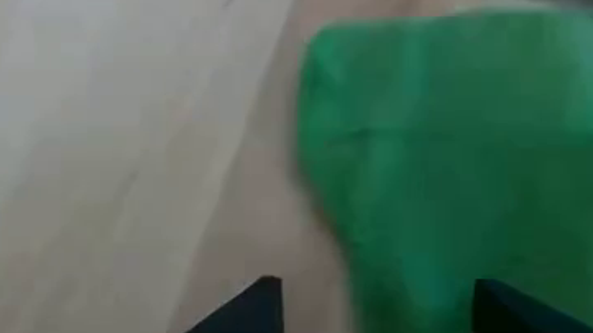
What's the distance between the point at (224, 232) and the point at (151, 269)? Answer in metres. roughly 0.016 metres
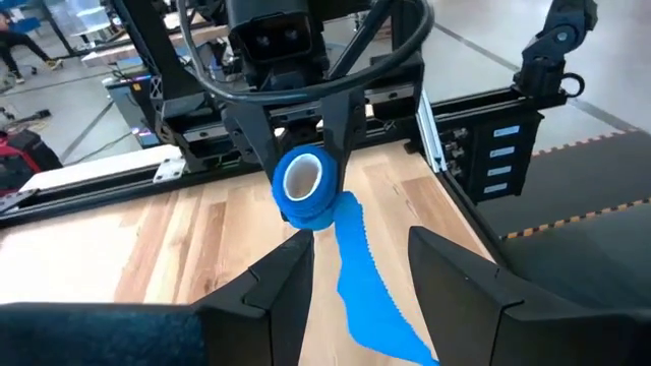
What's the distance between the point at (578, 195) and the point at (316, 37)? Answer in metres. roughly 1.572 metres
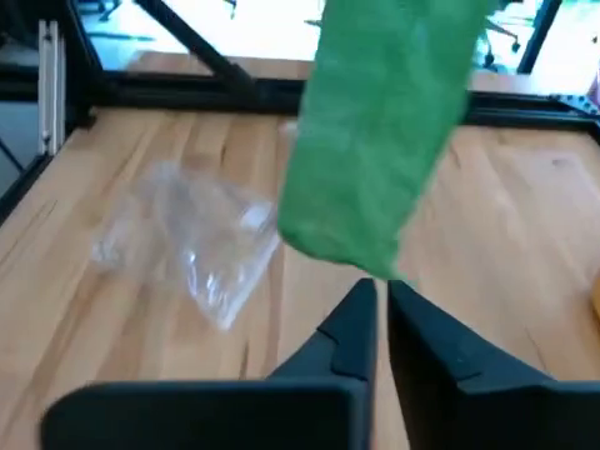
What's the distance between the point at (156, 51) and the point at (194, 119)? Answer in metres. roughly 0.219 metres
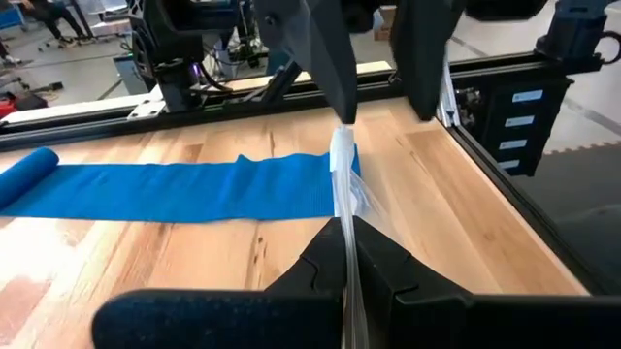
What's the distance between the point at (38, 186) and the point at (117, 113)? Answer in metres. roughly 0.172 metres
